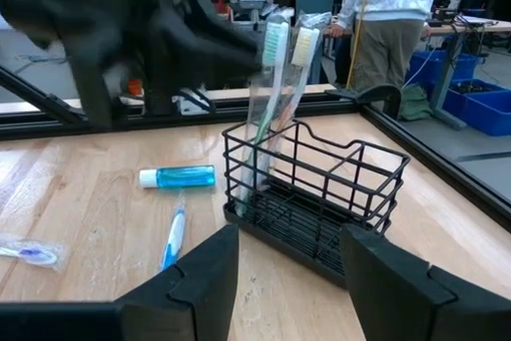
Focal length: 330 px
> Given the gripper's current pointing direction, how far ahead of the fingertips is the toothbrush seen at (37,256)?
Only counting the approach direction, the toothbrush seen at (37,256) is forward of the fingertip plane by 158mm.
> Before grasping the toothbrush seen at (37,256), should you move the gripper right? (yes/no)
No
